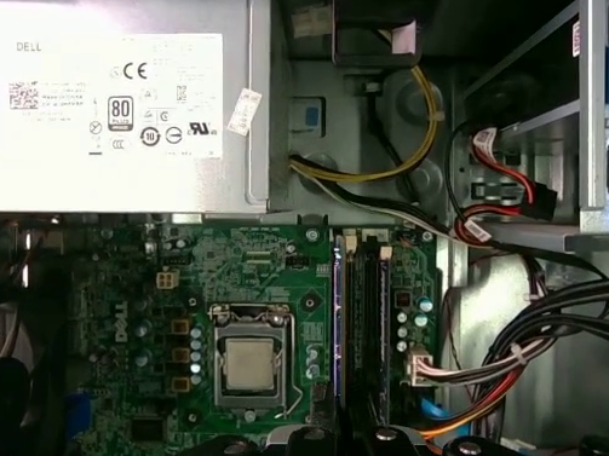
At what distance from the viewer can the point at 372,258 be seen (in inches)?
11.64

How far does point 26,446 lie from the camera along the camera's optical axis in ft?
0.771

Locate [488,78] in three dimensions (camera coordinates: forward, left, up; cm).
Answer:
(26.1, -10.2, 8.3)

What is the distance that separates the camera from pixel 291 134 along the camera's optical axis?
1.030 feet

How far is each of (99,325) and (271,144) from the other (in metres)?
0.206

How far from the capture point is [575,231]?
0.169m

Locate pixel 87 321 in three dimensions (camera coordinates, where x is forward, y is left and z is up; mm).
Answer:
(312, 140, -60)

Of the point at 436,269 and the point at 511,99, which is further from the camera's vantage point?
the point at 436,269

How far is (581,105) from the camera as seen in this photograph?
0.156m

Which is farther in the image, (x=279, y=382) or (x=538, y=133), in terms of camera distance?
(x=279, y=382)

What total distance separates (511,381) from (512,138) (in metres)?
0.126

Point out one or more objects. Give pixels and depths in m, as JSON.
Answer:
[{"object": "motherboard", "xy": [144, 318], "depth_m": 0.311}]

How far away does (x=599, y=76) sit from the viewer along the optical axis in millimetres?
151

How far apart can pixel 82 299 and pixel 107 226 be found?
0.050 m

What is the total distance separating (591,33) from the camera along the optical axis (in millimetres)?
151

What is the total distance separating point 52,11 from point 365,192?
0.200 m

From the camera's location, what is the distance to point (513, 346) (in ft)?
0.828

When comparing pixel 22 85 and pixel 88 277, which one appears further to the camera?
pixel 88 277
